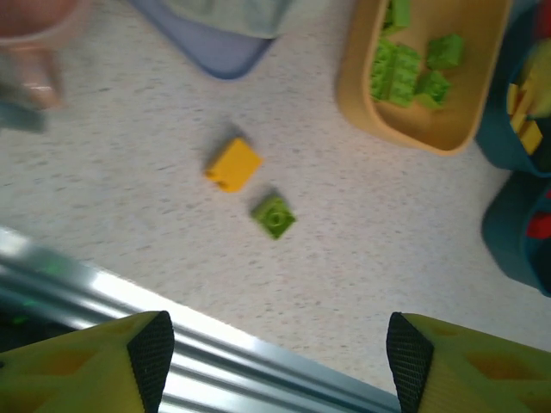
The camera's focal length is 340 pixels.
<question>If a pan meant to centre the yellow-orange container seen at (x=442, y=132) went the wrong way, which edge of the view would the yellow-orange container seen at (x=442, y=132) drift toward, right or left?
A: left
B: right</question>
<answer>B: right</answer>
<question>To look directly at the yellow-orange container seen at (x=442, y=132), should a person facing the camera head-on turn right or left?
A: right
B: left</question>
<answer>B: left</answer>
